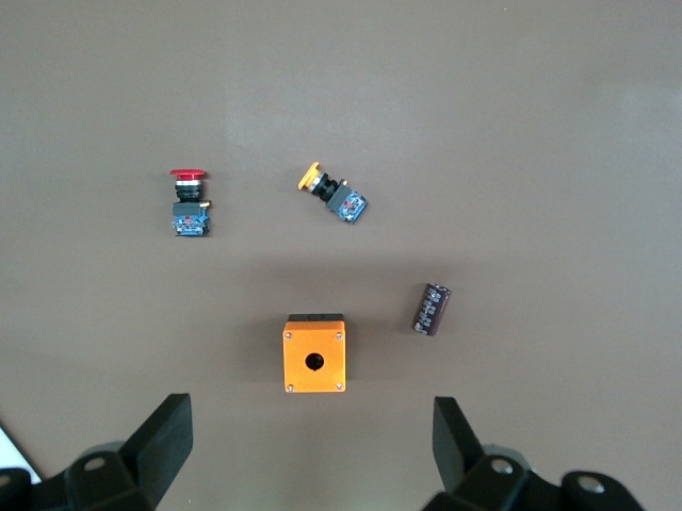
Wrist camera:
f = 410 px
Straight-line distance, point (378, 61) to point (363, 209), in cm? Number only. 17.5
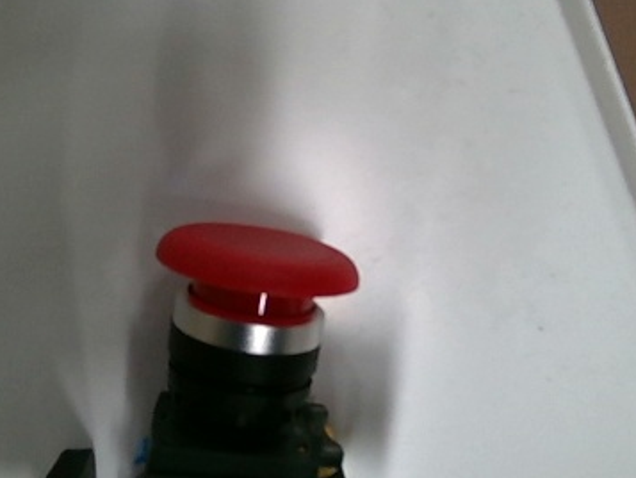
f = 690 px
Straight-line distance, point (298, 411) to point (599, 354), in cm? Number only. 7.7
